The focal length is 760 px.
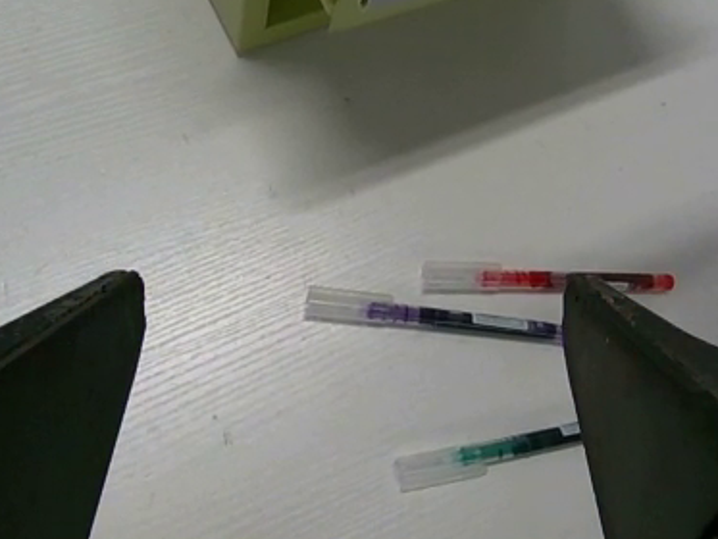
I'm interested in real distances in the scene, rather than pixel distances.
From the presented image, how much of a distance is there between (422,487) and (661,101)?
0.276 m

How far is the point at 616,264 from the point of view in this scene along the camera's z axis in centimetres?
41.7

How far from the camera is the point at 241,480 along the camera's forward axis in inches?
13.67

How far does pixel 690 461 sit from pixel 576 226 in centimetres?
34.4

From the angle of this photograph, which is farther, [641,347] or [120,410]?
[120,410]

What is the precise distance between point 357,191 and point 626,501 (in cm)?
29.7

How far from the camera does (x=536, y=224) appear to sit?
41.4 centimetres

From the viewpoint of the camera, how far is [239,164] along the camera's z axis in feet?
1.278

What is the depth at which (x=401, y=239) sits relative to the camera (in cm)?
39.6

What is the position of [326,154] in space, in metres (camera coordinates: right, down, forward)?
(-0.017, -0.061, 0.401)

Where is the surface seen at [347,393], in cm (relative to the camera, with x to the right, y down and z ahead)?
(-0.5, 5.9, 36.8)

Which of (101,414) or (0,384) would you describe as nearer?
(0,384)

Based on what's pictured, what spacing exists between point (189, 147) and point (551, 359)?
0.709 feet

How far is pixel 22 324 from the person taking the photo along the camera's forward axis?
0.114 m

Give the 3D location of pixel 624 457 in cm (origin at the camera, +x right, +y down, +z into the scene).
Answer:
(3.9, 2.8, 11.4)

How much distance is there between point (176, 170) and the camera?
1.253ft

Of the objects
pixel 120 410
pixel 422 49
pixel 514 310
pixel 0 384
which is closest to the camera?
pixel 0 384

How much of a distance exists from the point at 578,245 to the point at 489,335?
7.6 cm

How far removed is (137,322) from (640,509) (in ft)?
0.318

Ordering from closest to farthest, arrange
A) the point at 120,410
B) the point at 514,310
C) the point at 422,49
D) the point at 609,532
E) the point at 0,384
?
the point at 0,384 < the point at 609,532 < the point at 120,410 < the point at 514,310 < the point at 422,49

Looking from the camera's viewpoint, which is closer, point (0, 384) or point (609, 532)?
point (0, 384)

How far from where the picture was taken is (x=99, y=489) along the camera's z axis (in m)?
0.133

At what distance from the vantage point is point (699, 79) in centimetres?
46.8
